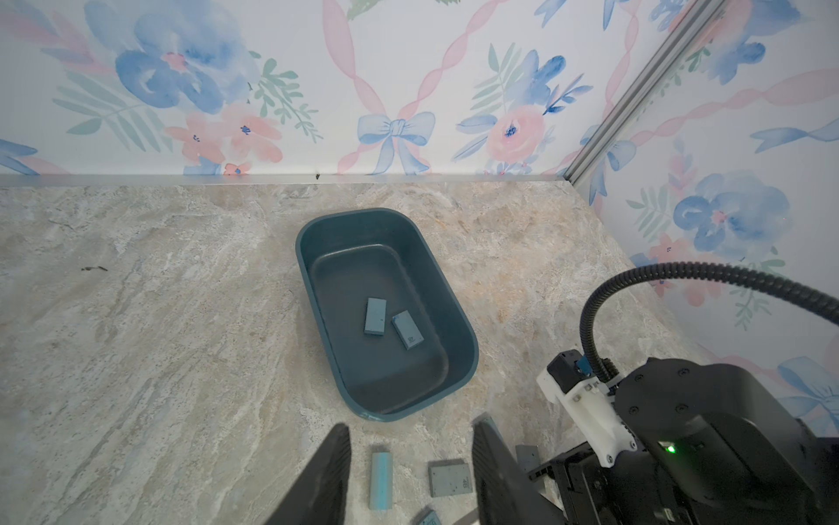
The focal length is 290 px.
For the fingers to line up with the dark grey eraser at (x=374, y=323), the hand should shift 4.9 centimeters left.
For the fingers to line up with the teal-blue rectangular eraser at (x=383, y=460), the hand should shift 3.1 centimeters left.
For the fingertips to be even with the teal-blue rectangular eraser at (x=383, y=460), the arm must advance 11.9 centimeters.
The camera sees the dark grey eraser at (x=374, y=323) at a depth of 37.1 centimeters.
